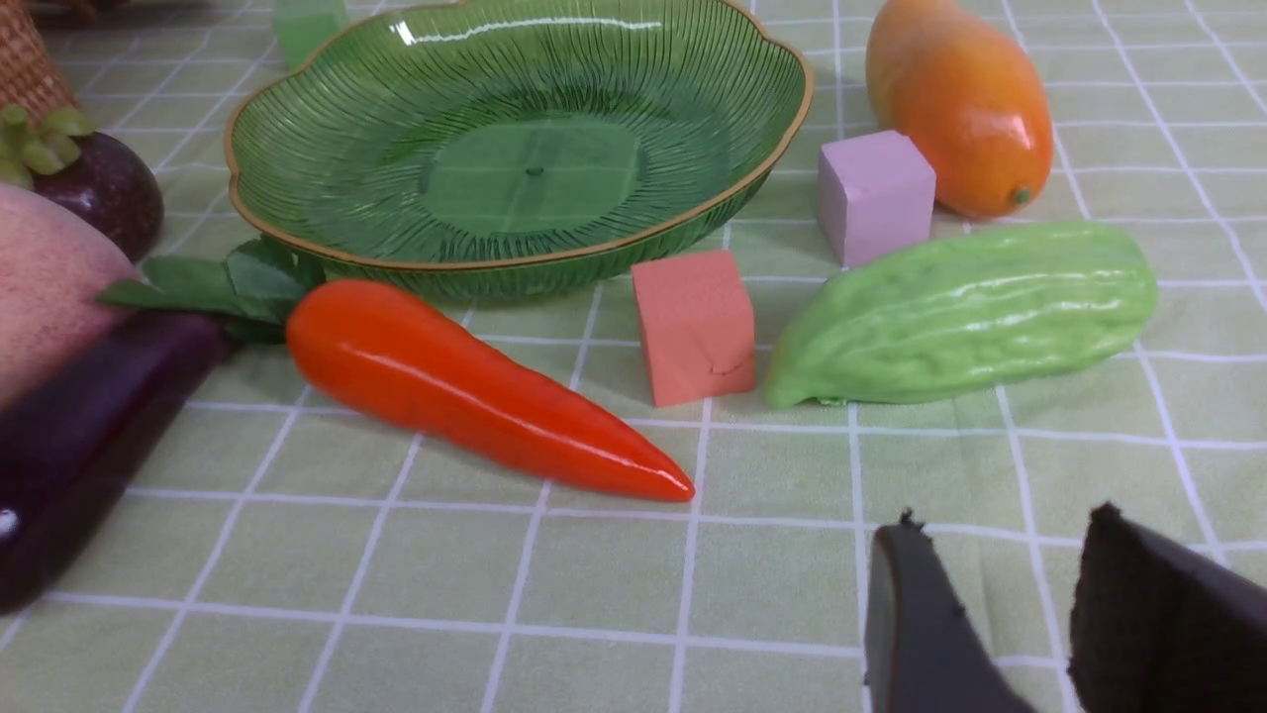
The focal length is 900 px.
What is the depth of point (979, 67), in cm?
34.0
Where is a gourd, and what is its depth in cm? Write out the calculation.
Position in the image: (966, 313)
Edges: (772, 355), (1153, 273)
Size in the image = √((1153 - 772)² + (355 - 273)²) = 390 px
True size ≈ 12.1 cm
Depth = focal length × true size / size in the image = 900 × 12.1 / 390 = 27.9 cm
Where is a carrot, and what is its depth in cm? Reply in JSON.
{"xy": [476, 386], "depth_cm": 28.2}
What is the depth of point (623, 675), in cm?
23.6
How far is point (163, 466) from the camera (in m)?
0.305
